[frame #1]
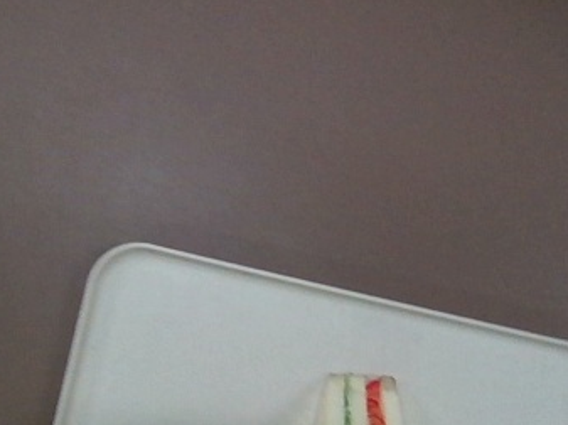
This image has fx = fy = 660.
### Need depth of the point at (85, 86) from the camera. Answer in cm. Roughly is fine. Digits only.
46

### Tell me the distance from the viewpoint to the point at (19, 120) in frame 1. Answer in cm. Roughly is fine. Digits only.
45

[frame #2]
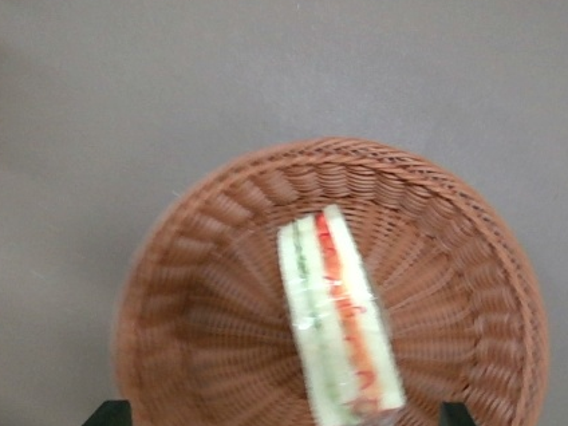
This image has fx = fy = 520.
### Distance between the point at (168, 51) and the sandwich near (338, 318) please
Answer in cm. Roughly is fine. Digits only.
24

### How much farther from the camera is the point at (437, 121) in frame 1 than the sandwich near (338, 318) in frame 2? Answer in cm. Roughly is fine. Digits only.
18

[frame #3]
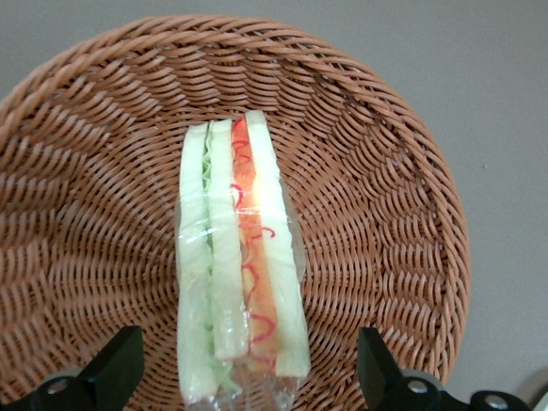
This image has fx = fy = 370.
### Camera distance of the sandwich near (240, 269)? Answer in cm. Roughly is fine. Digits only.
15

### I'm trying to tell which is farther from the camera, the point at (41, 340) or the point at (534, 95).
point at (534, 95)

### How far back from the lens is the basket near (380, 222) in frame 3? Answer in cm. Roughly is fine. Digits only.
25

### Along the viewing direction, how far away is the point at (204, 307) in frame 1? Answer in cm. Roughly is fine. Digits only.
44

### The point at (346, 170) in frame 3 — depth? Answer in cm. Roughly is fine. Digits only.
25

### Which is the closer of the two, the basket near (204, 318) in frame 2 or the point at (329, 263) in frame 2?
point at (329, 263) in frame 2

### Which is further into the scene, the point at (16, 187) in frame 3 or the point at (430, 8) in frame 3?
point at (430, 8) in frame 3

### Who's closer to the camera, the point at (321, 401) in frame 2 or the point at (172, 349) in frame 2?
point at (321, 401) in frame 2

